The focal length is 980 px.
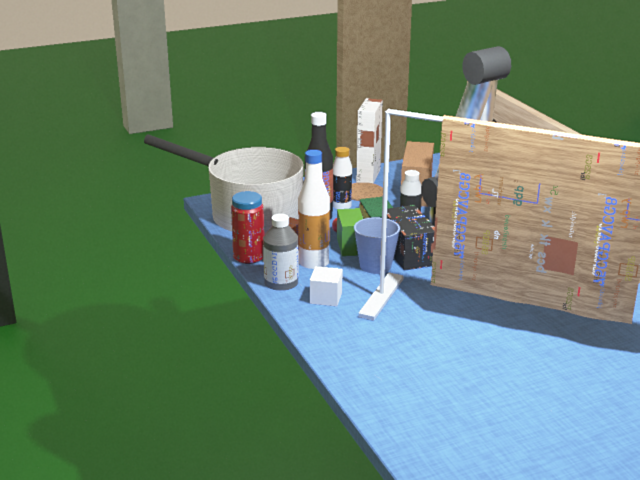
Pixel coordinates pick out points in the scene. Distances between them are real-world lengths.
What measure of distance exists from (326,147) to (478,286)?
1.645ft

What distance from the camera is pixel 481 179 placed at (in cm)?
162.0

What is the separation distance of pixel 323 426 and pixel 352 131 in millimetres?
1080

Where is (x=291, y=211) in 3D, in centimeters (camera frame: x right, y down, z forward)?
(-6.0, -6.0, 205.4)

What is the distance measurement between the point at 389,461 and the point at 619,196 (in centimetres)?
55.0

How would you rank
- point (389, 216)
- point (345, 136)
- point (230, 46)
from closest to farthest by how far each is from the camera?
point (389, 216) < point (345, 136) < point (230, 46)

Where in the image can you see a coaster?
(366, 190)

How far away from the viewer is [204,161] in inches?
82.94

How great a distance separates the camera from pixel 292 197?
2.042 m

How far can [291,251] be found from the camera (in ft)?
5.925

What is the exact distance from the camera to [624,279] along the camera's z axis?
159.3 centimetres

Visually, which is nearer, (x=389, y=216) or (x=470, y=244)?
(x=470, y=244)

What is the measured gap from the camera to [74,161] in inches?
176.38

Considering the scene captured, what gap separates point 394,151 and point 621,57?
9.867 ft

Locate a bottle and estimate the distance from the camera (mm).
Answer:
(280, 255), 1801 mm

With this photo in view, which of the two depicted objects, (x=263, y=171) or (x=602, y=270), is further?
(x=263, y=171)

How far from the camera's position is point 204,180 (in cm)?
429.2

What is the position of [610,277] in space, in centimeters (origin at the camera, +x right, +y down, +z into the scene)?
(47.4, 6.1, 159.9)

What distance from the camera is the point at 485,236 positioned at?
1.659 m
